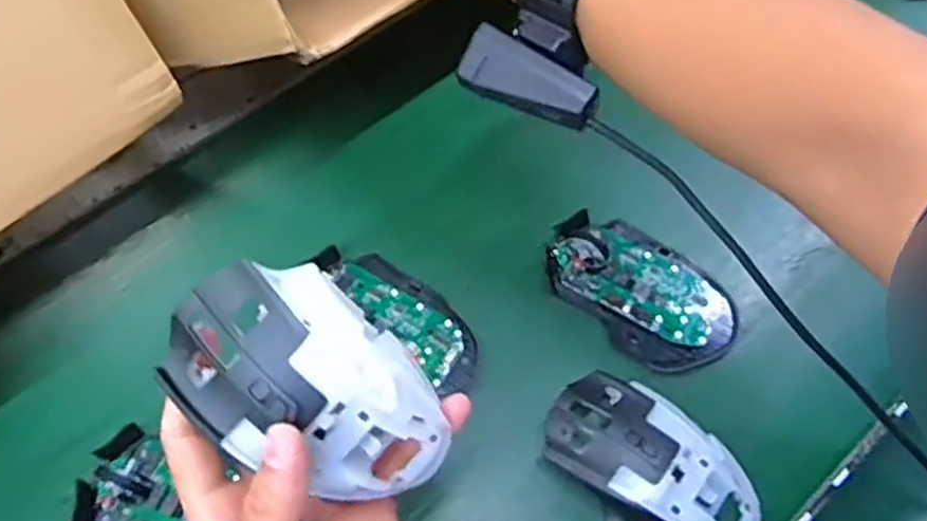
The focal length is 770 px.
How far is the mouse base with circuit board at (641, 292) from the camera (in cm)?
45.2
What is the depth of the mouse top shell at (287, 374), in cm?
28.7
